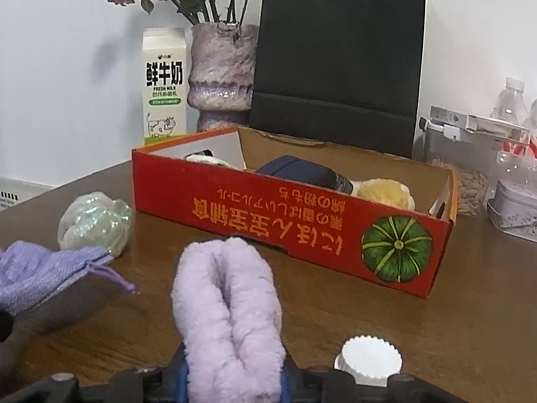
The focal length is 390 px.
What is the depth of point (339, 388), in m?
0.086
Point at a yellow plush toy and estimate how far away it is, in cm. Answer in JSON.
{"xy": [388, 192], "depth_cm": 34.7}
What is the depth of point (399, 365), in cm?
20.2
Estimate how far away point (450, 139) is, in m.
0.450
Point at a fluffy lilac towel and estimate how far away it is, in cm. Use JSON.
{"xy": [226, 307], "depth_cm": 13.6}
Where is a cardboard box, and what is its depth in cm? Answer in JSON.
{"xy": [380, 243], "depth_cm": 29.6}
